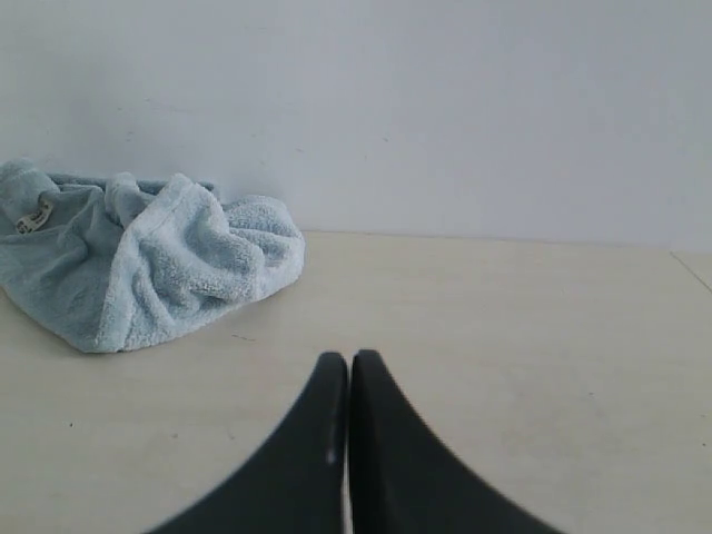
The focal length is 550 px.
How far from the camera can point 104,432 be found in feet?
1.256

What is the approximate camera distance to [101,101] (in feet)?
2.104

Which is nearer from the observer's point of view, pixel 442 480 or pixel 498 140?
pixel 442 480

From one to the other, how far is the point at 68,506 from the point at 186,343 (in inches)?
6.55

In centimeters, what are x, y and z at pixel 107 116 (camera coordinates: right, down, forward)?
(-29.0, -15.1, 64.9)

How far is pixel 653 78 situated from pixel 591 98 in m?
0.065

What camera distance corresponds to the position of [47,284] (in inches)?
20.72

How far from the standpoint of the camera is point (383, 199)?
68.4 centimetres

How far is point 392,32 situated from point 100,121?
1.165 feet

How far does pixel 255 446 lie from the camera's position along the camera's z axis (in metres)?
0.375

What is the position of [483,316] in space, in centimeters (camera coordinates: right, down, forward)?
(12.5, 6.9, 53.2)

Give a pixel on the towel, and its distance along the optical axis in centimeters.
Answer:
(146,261), 46.3 centimeters

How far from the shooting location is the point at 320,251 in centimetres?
65.0

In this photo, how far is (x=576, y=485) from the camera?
1.167ft

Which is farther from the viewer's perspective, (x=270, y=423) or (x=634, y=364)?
(x=634, y=364)

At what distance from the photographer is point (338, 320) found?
0.515 m

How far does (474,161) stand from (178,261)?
36.5 centimetres

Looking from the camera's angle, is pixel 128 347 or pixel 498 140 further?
pixel 498 140
